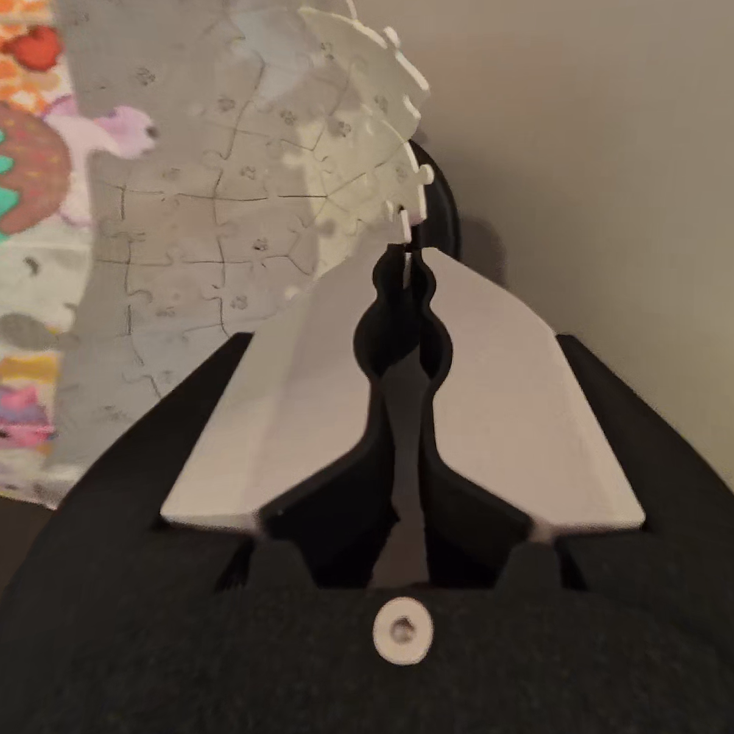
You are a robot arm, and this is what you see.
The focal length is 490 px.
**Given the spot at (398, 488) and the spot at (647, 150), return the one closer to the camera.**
the spot at (647, 150)

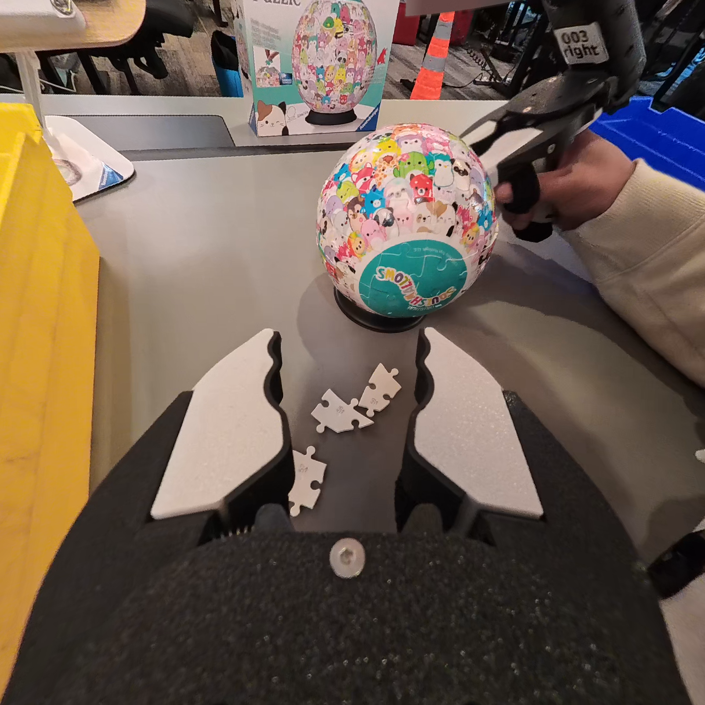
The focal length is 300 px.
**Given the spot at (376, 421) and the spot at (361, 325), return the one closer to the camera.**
the spot at (376, 421)

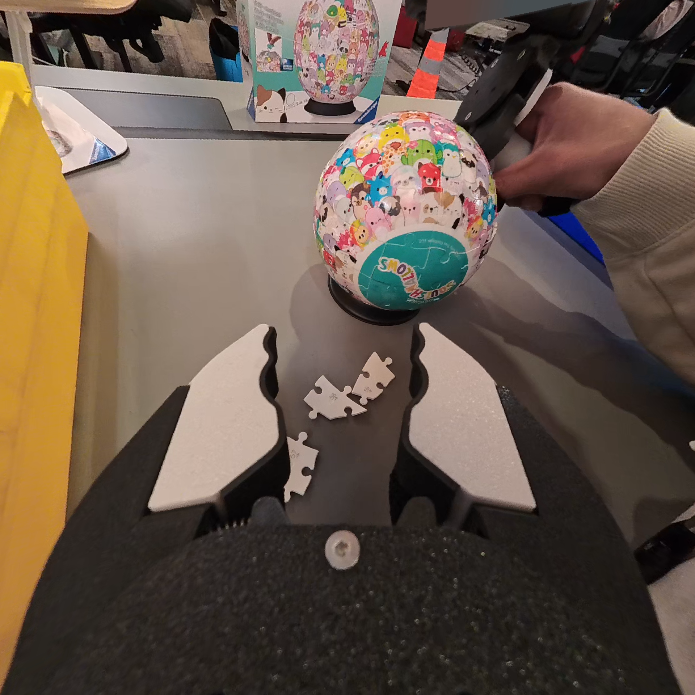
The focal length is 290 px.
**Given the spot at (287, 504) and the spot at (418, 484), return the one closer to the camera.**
the spot at (418, 484)

